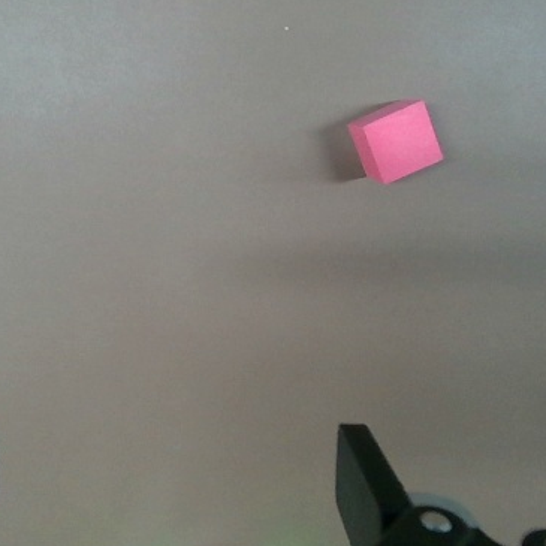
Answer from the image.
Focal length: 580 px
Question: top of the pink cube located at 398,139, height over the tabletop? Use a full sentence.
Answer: The top of the pink cube located at 398,139 is 6.0 cm above the tabletop.

